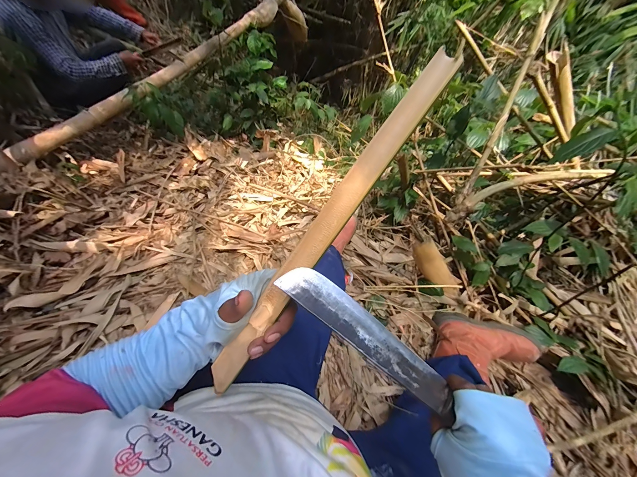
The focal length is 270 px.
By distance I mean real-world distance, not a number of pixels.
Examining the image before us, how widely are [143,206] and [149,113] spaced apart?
52.7 cm

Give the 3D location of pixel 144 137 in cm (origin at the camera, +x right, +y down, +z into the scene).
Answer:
(-109.7, -63.7, 169.2)

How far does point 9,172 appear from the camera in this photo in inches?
39.58

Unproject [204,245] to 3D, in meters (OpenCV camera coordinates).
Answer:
(-0.419, 0.024, 0.984)

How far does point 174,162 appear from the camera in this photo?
149.6 centimetres

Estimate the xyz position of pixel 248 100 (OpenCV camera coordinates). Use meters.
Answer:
(-0.528, -1.038, 2.012)

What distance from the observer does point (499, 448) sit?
0.24 m

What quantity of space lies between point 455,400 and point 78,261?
1133mm

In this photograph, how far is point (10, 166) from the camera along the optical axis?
3.333ft

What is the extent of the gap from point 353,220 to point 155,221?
798 millimetres

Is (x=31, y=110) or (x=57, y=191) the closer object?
(x=57, y=191)

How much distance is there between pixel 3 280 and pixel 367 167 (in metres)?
1.05

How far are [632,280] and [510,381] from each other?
1.816ft

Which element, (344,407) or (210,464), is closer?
(210,464)

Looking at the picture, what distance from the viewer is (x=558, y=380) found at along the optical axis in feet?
3.20

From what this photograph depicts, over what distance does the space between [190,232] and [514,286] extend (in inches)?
46.34

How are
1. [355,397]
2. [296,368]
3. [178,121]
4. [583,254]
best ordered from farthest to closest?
[178,121]
[583,254]
[355,397]
[296,368]

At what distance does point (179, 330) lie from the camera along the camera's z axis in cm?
31.2

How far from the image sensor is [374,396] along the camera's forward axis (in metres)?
0.72

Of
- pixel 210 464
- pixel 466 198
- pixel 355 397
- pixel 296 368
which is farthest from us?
pixel 355 397

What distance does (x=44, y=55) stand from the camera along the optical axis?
1268mm

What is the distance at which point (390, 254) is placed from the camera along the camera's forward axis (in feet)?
3.42
